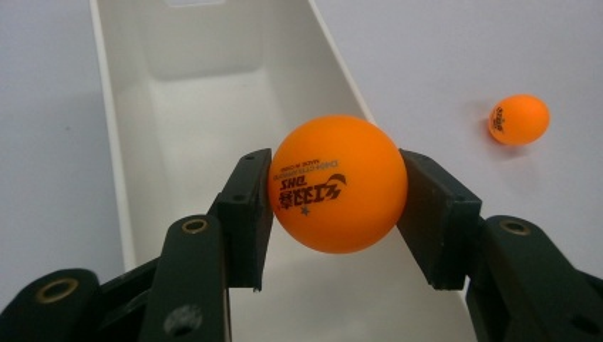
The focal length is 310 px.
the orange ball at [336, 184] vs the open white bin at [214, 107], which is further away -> the open white bin
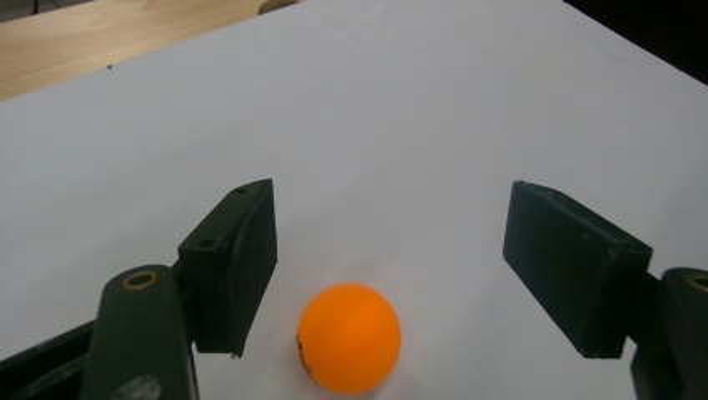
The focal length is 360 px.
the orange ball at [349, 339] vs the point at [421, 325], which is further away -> the point at [421, 325]
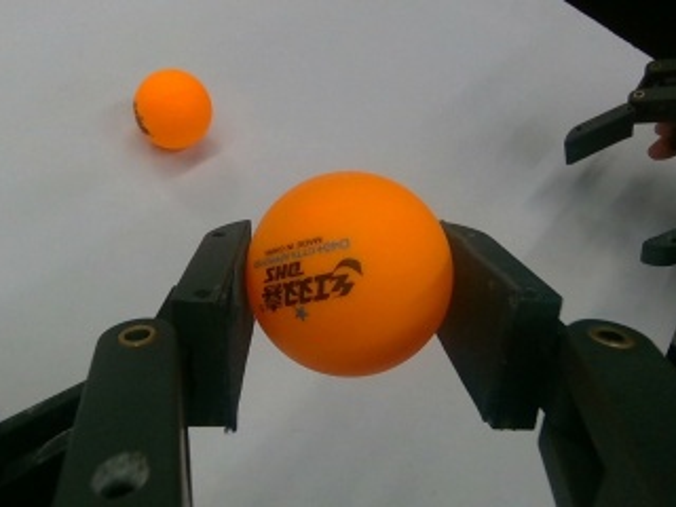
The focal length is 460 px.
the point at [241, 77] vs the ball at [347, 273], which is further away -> the point at [241, 77]
